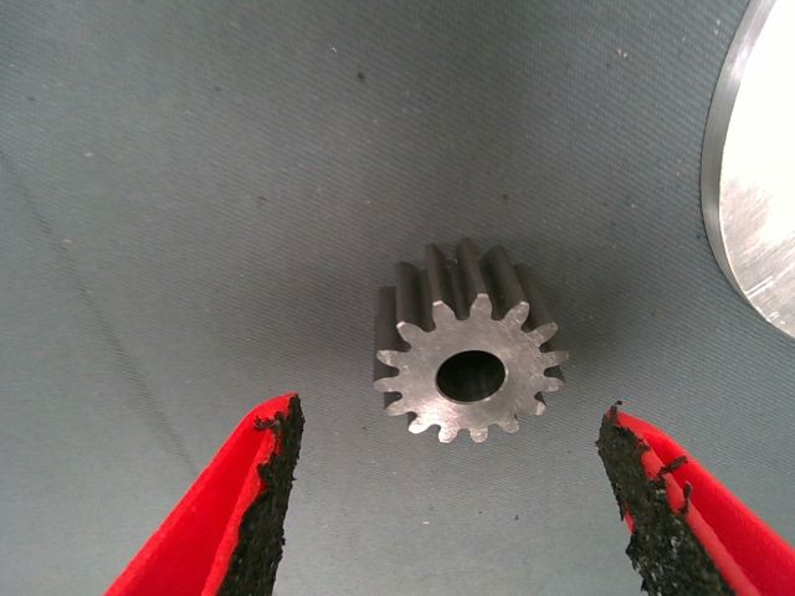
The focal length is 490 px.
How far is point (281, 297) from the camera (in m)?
0.126
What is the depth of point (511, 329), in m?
0.100
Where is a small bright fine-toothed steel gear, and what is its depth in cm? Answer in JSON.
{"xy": [465, 328], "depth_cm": 10.0}
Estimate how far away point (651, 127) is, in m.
0.105
